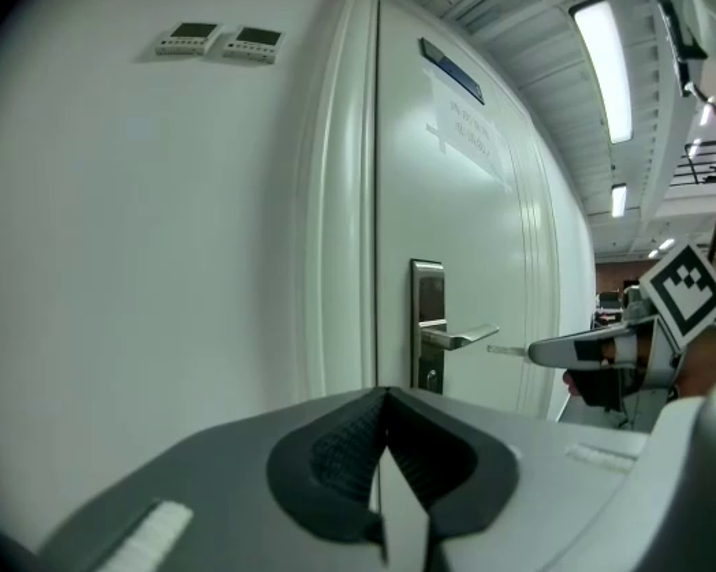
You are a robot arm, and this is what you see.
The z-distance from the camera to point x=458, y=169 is 37 centimeters.
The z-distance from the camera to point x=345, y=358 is 25 centimeters.
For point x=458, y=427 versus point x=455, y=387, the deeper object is point x=455, y=387.
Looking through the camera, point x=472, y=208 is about 38 centimeters away.
